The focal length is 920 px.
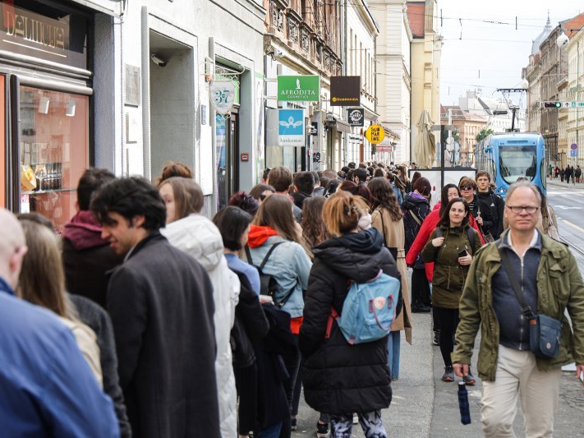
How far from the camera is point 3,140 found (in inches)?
314

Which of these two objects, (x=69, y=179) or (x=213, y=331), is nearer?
(x=213, y=331)

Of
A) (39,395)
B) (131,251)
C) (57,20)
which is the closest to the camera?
(39,395)

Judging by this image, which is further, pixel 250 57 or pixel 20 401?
pixel 250 57

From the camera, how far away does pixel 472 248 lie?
8.55 m

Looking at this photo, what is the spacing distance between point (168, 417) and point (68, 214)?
20.0 ft

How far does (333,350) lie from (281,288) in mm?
829

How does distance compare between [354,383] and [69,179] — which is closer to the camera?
[354,383]

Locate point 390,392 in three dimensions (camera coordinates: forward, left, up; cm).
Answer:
(558, -60, -105)

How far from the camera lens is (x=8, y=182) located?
7.97m

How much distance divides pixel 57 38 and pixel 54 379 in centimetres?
752

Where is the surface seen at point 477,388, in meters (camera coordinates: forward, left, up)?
(8.24, -1.67, -1.52)

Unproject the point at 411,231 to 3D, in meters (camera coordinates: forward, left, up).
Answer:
(12.34, -1.60, -0.17)

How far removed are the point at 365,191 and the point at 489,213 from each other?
3.74 meters

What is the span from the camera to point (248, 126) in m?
18.5

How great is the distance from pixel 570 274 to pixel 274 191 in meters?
4.19

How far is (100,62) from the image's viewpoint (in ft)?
33.4

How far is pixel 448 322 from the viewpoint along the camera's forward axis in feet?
28.0

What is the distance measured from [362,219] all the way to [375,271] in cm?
53

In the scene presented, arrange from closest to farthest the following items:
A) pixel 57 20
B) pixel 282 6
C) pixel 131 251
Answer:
pixel 131 251 < pixel 57 20 < pixel 282 6

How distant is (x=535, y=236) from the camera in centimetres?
541

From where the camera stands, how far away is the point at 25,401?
227cm

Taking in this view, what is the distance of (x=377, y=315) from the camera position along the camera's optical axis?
17.9 ft
